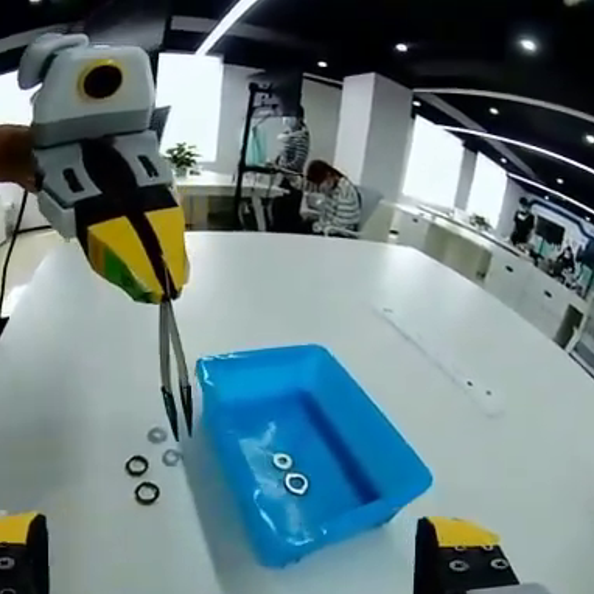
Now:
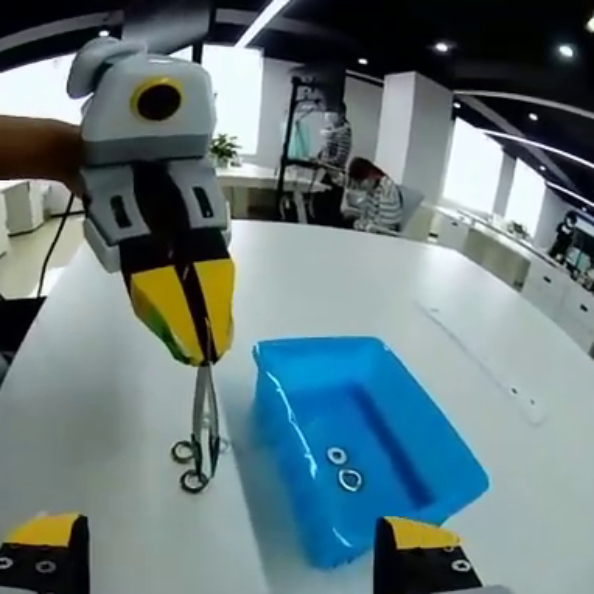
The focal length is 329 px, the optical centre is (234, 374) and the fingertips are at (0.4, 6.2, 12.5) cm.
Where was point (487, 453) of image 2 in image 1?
[437, 448]
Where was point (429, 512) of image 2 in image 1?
[375, 509]
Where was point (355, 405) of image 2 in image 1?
[301, 410]
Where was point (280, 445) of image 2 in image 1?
[227, 454]
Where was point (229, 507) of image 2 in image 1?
[181, 515]
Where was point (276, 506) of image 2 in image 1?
[225, 511]
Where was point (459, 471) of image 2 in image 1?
[403, 469]
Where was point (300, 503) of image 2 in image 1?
[246, 508]
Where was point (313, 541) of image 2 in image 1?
[261, 543]
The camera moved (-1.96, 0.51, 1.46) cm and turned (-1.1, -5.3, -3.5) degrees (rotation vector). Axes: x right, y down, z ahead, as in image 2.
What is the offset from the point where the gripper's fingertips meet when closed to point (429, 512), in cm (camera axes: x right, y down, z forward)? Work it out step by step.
In image 1: (375, 509)
Lens distortion: too large to triangulate
Estimated depth ≈ 14.6 cm
Right of the camera ≈ 10.7 cm
Down from the camera ≈ 7.6 cm
Offset = (right, down, depth) − fingertips = (10.7, 7.6, 14.6) − (0.4, 6.2, 12.5) = (10.3, 1.4, 2.1) cm
Between the fingers? no
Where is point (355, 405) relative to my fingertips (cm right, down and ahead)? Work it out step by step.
In image 1: (301, 410)
Lens distortion: too large to triangulate
Estimated depth ≈ 28.1 cm
Right of the camera ≈ 10.8 cm
Down from the camera ≈ 2.7 cm
Offset = (right, down, depth) − fingertips = (10.8, 2.7, 28.1) − (0.4, 6.2, 12.5) = (10.4, -3.5, 15.6) cm
Between the fingers? no
